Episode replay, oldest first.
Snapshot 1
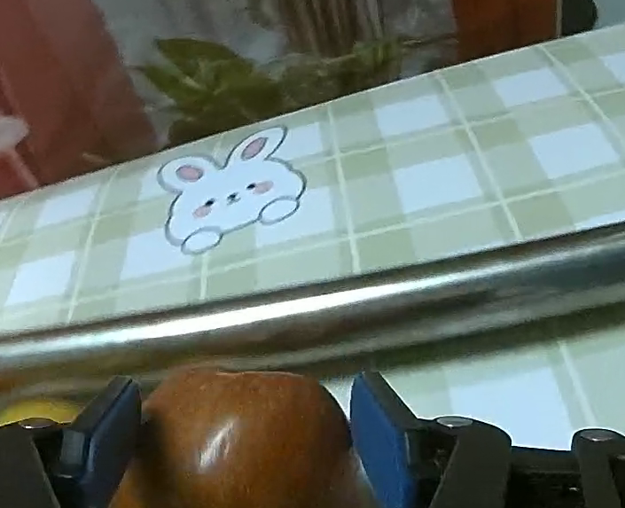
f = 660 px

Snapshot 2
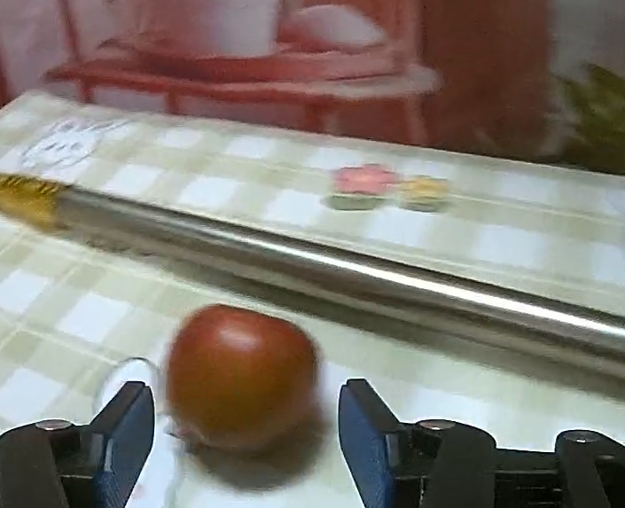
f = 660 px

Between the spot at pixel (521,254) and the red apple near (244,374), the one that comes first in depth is the red apple near (244,374).
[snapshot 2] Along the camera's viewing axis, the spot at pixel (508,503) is nine centimetres out.
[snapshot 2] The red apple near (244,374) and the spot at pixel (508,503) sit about seventeen centimetres from each other.
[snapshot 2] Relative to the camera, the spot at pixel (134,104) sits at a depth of seventy-five centimetres.
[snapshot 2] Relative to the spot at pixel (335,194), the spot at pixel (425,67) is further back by nineteen centimetres.
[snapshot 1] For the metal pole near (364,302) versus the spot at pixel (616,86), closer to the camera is the metal pole near (364,302).
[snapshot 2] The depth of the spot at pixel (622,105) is fifty-six centimetres.
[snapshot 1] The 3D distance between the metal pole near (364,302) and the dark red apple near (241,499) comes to eleven centimetres.
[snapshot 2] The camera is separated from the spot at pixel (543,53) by fifty-six centimetres.
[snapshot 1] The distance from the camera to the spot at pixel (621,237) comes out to twenty centimetres.
